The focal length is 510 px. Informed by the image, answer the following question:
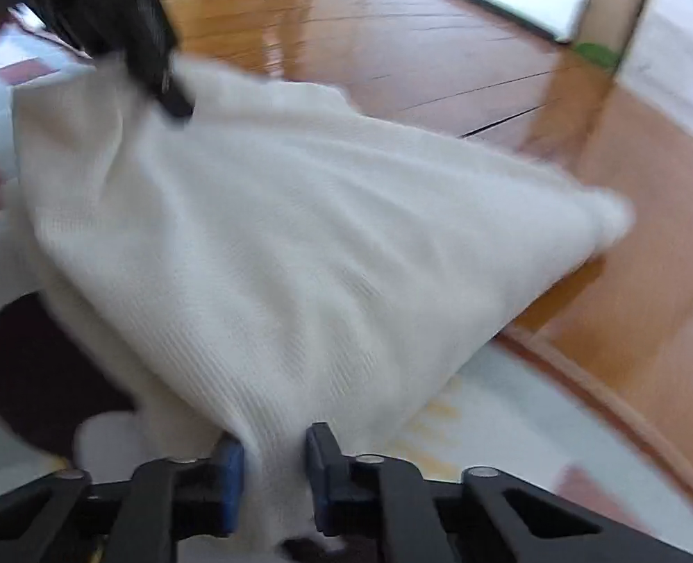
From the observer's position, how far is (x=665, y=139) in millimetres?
747

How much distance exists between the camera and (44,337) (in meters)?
0.212

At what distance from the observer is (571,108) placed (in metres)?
0.673

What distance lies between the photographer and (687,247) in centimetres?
46.0

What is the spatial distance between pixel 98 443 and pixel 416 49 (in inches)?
26.08

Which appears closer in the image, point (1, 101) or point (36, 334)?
point (36, 334)

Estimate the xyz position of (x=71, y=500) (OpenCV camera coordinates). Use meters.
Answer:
(-0.045, 0.036, 0.071)

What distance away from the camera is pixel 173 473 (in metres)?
0.087

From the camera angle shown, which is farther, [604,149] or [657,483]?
[604,149]

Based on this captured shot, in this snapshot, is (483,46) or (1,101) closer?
(1,101)

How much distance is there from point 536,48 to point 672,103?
329 millimetres

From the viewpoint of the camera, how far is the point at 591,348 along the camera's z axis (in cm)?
29.7

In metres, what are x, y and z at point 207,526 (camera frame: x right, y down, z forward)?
(-0.025, 0.045, 0.085)

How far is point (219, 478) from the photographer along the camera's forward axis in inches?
3.63

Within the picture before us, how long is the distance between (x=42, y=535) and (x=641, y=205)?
0.576 metres

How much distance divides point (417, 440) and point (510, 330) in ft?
0.343

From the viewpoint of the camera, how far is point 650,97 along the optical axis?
3.108 ft

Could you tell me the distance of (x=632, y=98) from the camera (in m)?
0.903

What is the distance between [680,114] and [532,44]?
35.8 centimetres

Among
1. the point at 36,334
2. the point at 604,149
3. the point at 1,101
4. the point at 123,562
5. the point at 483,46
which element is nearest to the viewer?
the point at 123,562

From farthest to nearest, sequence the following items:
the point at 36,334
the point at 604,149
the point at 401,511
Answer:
the point at 604,149 → the point at 36,334 → the point at 401,511

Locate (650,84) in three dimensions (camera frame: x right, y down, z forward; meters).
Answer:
(0.676, -0.436, 0.937)

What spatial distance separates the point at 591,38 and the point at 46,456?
1.312 metres
